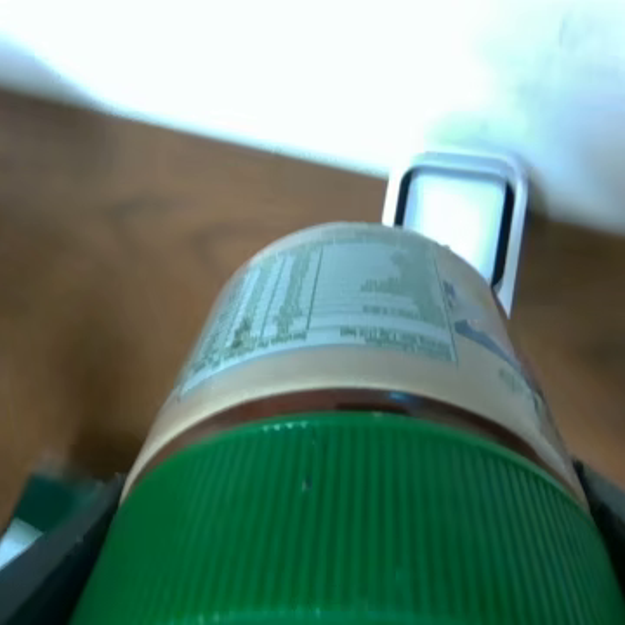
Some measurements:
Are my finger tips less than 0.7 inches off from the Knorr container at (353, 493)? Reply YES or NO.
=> NO.
